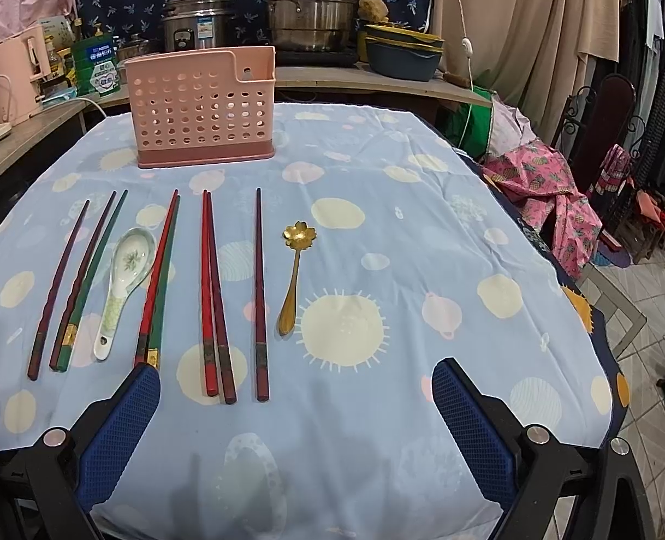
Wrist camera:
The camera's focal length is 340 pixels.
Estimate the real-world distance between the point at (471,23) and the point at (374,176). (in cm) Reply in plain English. It comes to 110.3 cm.
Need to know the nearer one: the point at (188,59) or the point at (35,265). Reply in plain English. The point at (35,265), by the look of it.
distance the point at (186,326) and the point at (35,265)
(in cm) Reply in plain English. Close to 19.5 cm.
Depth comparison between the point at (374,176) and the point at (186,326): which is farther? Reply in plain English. the point at (374,176)
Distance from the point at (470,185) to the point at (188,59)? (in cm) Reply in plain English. That's roughly 38.0 cm.
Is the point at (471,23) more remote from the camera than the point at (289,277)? Yes
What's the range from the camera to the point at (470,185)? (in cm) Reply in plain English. Depth: 41.4 cm.
